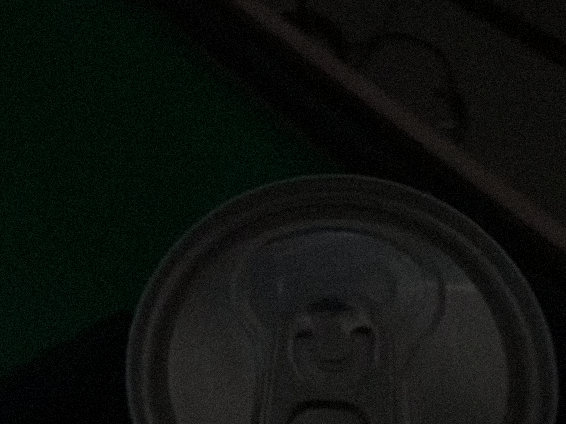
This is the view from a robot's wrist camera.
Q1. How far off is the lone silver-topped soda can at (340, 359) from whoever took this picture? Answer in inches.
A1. 3.1

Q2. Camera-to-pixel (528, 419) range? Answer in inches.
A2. 2.9

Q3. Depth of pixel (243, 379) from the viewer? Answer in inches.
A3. 3.1

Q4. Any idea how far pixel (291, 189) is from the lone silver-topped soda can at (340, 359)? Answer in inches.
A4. 1.1

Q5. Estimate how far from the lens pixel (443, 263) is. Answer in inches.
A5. 3.4

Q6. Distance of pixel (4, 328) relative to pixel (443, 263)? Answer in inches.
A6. 7.4

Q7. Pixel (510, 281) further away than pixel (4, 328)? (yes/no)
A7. no

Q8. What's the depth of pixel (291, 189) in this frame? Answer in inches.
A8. 3.6

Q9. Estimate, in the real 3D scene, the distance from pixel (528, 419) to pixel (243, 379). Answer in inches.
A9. 1.4

